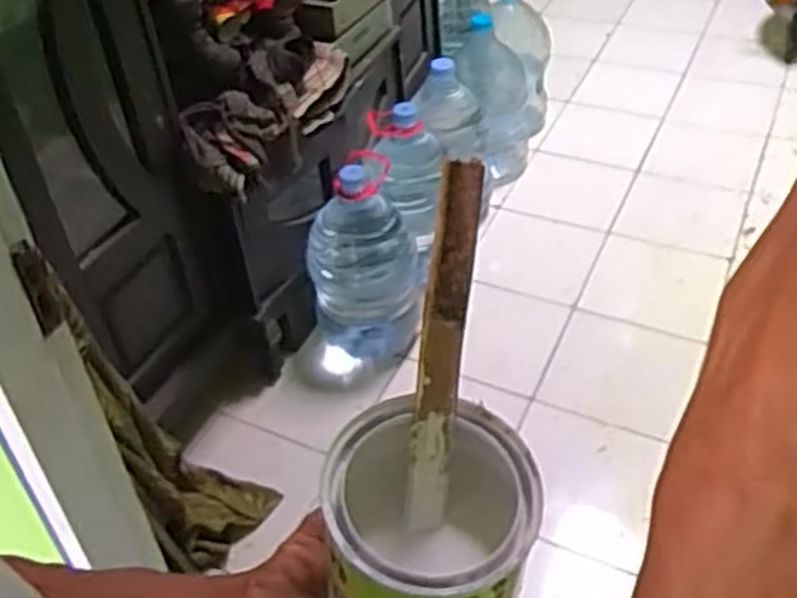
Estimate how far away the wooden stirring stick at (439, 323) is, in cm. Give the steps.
Endpoints: (465, 161), (419, 530)
True span ≈ 19.0 cm
Span in pixels = √((465 - 419)² + (530 - 161)²) = 372 px
Focal length ≈ 860 px
Distance from the camera = focal length · true span / span in pixels = 860 · 19.0 / 372 = 43.9 cm
